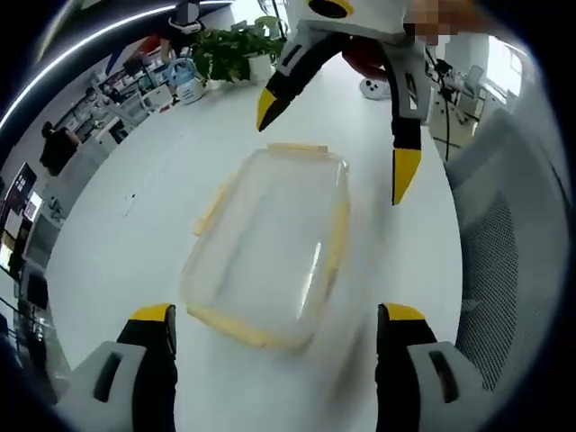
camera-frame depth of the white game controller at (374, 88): 14.7 in
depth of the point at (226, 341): 6.3 in
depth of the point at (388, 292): 6.4 in
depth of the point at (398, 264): 6.9 in
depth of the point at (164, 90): 79.9 in
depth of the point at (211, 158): 13.1 in
